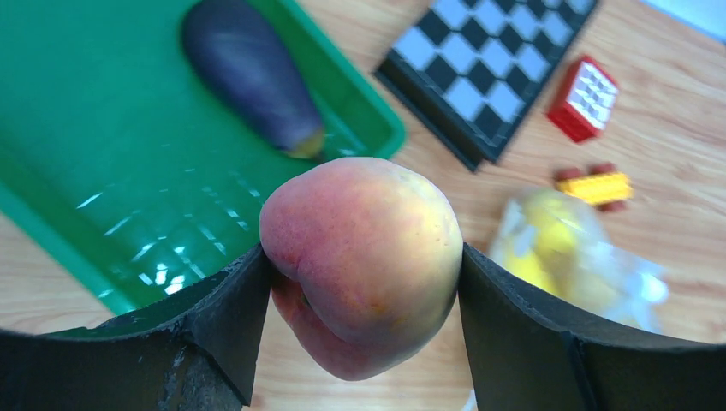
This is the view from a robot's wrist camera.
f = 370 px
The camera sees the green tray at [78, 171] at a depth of 27.5cm.
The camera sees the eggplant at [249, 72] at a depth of 26.4cm.
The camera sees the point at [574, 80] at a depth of 45.6cm.
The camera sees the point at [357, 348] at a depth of 11.9cm.
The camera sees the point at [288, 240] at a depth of 11.8cm.
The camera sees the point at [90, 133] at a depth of 28.2cm.
